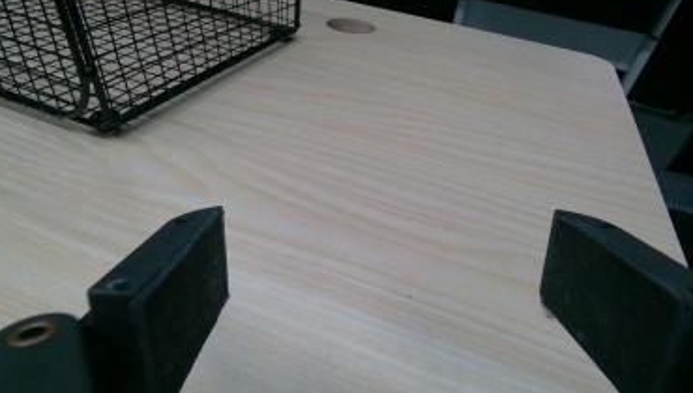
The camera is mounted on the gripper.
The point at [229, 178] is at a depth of 20.0cm.
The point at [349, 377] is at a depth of 13.0cm.
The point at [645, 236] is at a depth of 20.2cm.
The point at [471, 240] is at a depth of 18.6cm.
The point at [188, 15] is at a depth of 36.9cm.
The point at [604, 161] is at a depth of 25.3cm.
